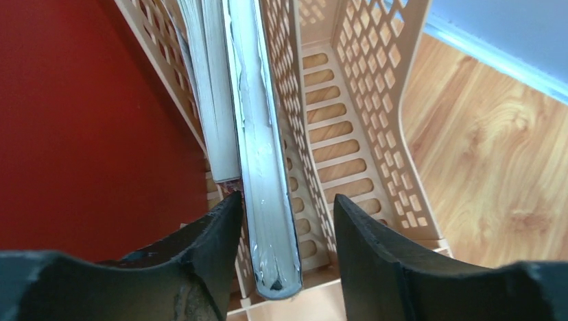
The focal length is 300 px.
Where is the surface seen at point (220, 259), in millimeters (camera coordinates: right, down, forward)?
(-20, 32, 96)

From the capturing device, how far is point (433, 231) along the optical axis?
238 millimetres

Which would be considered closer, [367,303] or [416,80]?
[367,303]

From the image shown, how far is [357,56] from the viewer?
30.2cm

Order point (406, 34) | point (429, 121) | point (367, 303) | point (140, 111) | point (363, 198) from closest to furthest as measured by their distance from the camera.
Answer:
point (367, 303)
point (140, 111)
point (406, 34)
point (363, 198)
point (429, 121)

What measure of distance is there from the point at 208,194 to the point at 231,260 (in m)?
0.225

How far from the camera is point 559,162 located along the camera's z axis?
13.08 inches

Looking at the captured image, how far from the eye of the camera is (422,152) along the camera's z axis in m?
0.340

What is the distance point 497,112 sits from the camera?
35.1 cm

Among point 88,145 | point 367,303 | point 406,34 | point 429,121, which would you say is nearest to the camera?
point 367,303

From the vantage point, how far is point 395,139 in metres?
0.263

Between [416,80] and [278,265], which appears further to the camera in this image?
[416,80]

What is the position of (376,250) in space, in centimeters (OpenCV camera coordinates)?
(2.5, 2.4, 7.9)

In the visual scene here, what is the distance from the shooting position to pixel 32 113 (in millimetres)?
98

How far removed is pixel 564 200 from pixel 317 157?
0.280 metres

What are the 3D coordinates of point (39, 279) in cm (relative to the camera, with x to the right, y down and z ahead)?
(-2.7, 1.3, 3.3)

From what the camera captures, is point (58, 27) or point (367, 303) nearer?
point (367, 303)

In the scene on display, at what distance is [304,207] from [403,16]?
0.201m

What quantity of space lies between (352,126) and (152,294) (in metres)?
0.319

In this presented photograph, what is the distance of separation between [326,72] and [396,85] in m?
0.144

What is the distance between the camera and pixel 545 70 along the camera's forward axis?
38.6 centimetres

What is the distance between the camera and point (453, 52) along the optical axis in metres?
0.374
